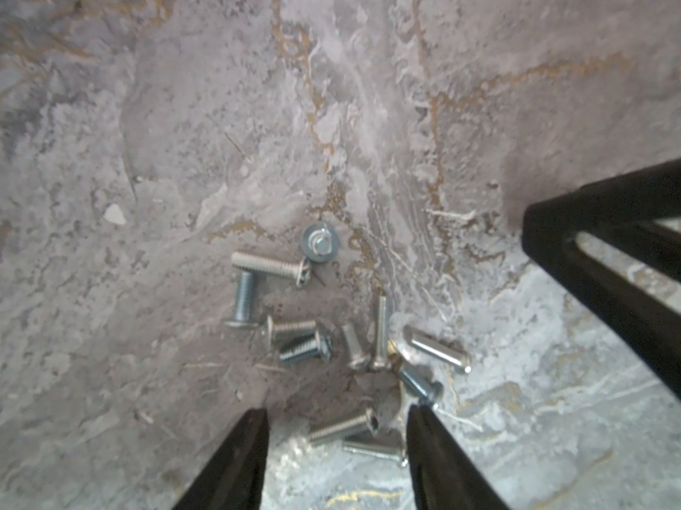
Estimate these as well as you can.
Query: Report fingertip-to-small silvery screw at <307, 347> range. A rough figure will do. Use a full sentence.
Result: The small silvery screw at <307, 347> is located 2 centimetres from the end effector's fingertips.
